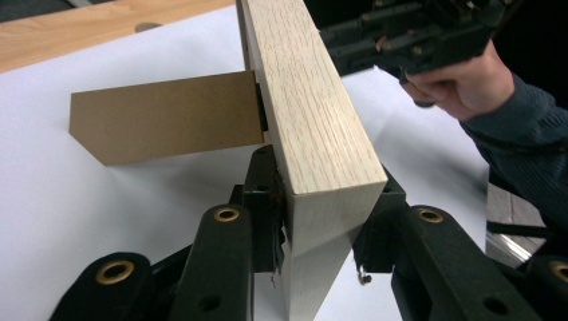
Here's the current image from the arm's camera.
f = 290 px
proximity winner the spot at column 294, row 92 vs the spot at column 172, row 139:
the spot at column 294, row 92
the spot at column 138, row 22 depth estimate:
41.2 cm
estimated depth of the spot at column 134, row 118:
20.7 cm
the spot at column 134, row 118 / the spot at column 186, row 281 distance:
18.6 cm
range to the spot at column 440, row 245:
6.2 cm
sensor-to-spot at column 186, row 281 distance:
5.2 cm
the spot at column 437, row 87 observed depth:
26.5 cm
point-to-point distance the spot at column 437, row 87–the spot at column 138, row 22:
40.1 cm
